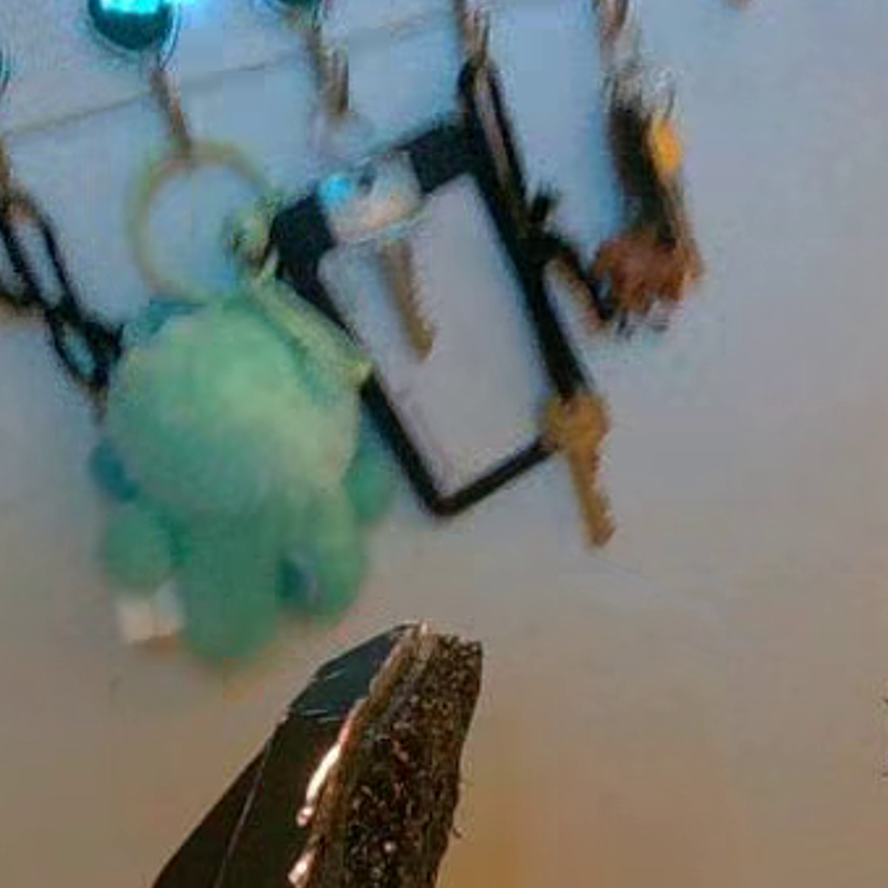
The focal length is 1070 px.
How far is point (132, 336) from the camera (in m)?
0.286
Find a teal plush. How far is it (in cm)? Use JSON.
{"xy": [239, 467], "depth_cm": 29.8}
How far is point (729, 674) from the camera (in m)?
0.377
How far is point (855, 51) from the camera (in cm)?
31.8
